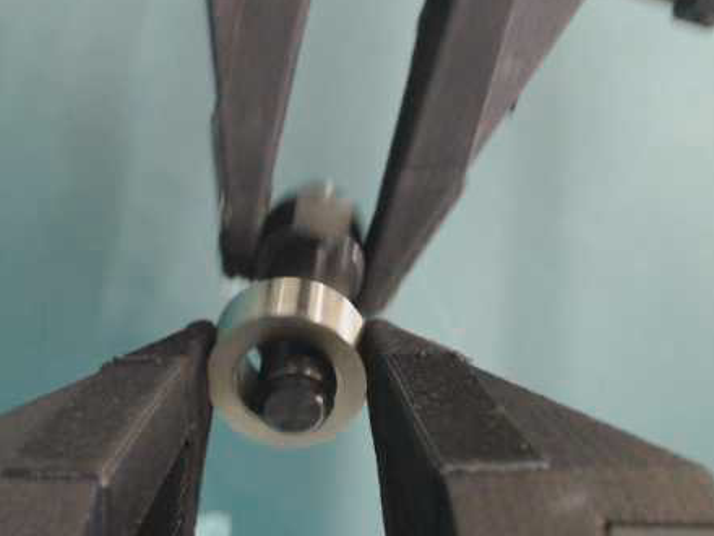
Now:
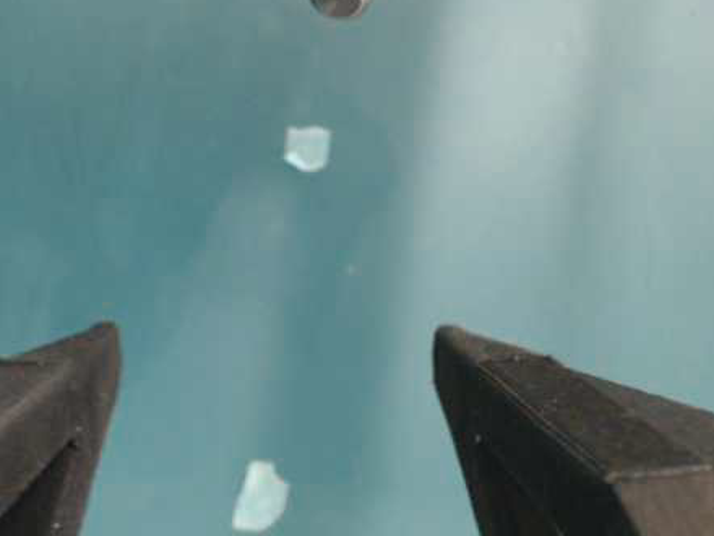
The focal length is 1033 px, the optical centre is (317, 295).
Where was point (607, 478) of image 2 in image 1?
on the gripper
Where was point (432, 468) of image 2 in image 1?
out of view
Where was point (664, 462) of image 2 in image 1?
on the gripper
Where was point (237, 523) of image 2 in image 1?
out of view
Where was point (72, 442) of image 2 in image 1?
on the gripper
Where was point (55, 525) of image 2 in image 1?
on the gripper
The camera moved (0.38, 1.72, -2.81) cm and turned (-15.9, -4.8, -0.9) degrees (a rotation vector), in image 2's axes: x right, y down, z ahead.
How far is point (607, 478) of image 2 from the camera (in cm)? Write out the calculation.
In image 1: it moves with the camera, so can't triangulate
Estimated depth ~ 8.2 cm
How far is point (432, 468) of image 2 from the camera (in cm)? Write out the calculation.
In image 1: out of view, so can't triangulate
Estimated depth ~ 26.2 cm
